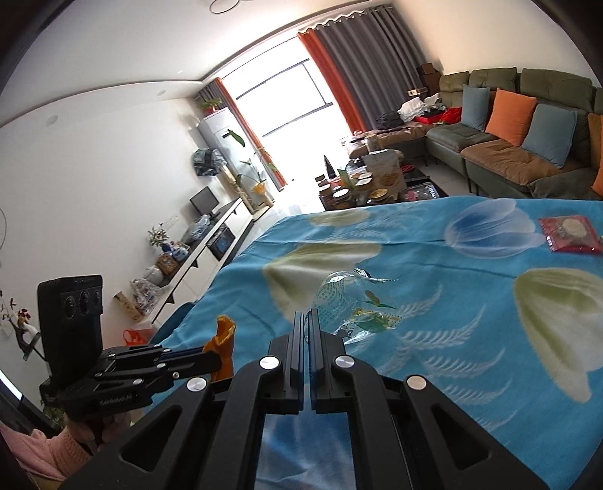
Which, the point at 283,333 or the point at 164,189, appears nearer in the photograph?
the point at 283,333

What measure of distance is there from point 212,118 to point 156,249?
2.204m

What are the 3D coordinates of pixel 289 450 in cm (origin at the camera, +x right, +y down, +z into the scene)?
(-1.1, 14.2, 13.0)

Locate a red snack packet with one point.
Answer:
(568,233)

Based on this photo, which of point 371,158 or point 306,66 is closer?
point 371,158

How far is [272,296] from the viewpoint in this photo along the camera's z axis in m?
0.292

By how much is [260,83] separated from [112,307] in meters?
3.734

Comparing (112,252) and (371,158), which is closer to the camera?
(371,158)

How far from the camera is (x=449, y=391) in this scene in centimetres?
11.6

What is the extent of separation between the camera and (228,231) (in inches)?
97.69

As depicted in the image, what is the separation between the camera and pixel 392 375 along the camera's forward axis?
0.485 ft

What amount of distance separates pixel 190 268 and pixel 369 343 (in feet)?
6.576

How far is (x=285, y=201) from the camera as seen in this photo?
127.13 inches

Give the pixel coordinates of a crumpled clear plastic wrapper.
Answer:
(354, 305)

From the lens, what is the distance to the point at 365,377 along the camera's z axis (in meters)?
0.068

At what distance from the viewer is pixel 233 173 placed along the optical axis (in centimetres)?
316.9

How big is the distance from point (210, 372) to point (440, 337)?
7.31 inches

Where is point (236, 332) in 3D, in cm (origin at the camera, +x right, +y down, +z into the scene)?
(-8.3, 8.8, 26.7)

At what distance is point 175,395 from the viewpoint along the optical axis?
57mm
